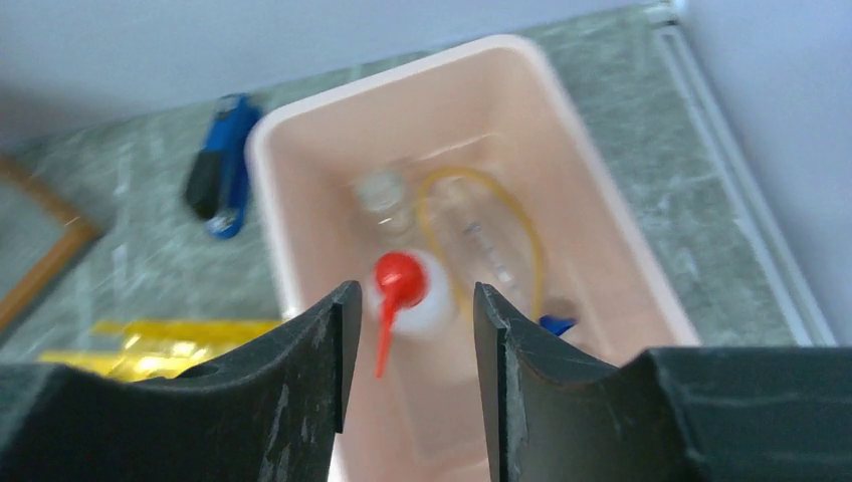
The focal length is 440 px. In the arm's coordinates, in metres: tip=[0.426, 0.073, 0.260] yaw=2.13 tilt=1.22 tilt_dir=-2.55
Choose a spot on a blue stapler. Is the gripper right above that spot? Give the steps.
Blue stapler: pixel (217, 183)
Spot straight below the gripper: (454, 357)
Error right in the image ~ -0.213 m
Error up in the image ~ 0.153 m
Image right, in the arm's axes = (cos(yaw), sin(yaw)) = (cos(2.13), sin(2.13)) = (-0.531, 0.848)
Image up, in the arm's axes = (-sin(yaw), cos(yaw)) = (-0.848, -0.531)
Move = error right * image right + error up * image up = -0.213 * (-0.531, 0.848) + 0.153 * (-0.848, -0.531) = (-0.017, -0.262) m
Target = tip + move = (0.426, 0.073) + (-0.017, -0.262) = (0.409, -0.189) m
Distance to move = sqrt((-0.017)**2 + (-0.262)**2) = 0.263 m
Lined up (within 0.02 m)? 0.263 >= 0.02, so no
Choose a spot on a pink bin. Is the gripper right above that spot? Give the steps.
Pink bin: pixel (471, 109)
Spot straight below the gripper: (454, 357)
Error right in the image ~ 0.023 m
Error up in the image ~ 0.193 m
Image right, in the arm's axes = (cos(yaw), sin(yaw)) = (cos(2.13), sin(2.13)) = (-0.531, 0.848)
Image up, in the arm's axes = (-sin(yaw), cos(yaw)) = (-0.848, -0.531)
Move = error right * image right + error up * image up = 0.023 * (-0.531, 0.848) + 0.193 * (-0.848, -0.531) = (-0.176, -0.083) m
Target = tip + move = (0.426, 0.073) + (-0.176, -0.083) = (0.250, -0.010) m
Distance to move = sqrt((-0.176)**2 + (-0.083)**2) = 0.195 m
Lined up (within 0.02 m)? 0.195 >= 0.02, so no
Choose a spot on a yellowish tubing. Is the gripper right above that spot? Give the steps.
Yellowish tubing: pixel (442, 173)
Spot straight below the gripper: (454, 357)
Error right in the image ~ -0.006 m
Error up in the image ~ 0.173 m
Image right, in the arm's axes = (cos(yaw), sin(yaw)) = (cos(2.13), sin(2.13)) = (-0.531, 0.848)
Image up, in the arm's axes = (-sin(yaw), cos(yaw)) = (-0.848, -0.531)
Move = error right * image right + error up * image up = -0.006 * (-0.531, 0.848) + 0.173 * (-0.848, -0.531) = (-0.144, -0.097) m
Target = tip + move = (0.426, 0.073) + (-0.144, -0.097) = (0.282, -0.024) m
Distance to move = sqrt((-0.144)**2 + (-0.097)**2) = 0.174 m
Lined up (within 0.02 m)? 0.174 >= 0.02, so no
